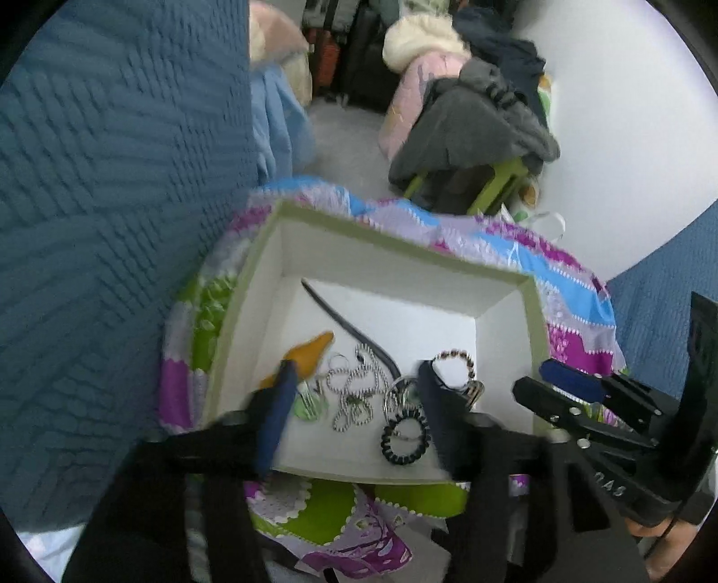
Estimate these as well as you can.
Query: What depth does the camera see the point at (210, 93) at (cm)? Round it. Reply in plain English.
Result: Its depth is about 13 cm.
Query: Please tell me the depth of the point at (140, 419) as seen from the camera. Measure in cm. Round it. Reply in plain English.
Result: 12 cm.
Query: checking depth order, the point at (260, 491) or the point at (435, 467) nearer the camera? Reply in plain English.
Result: The point at (260, 491) is closer to the camera.
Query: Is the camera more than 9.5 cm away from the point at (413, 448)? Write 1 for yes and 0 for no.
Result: 1
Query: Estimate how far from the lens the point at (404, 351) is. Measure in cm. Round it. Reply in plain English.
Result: That's 28 cm.
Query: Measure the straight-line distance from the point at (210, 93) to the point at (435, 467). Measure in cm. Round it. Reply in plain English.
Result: About 37 cm apart.
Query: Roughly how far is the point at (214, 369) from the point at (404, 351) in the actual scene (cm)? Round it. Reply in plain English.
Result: Best guess: 20 cm.
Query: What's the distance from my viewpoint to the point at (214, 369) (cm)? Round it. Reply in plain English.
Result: The depth is 13 cm.
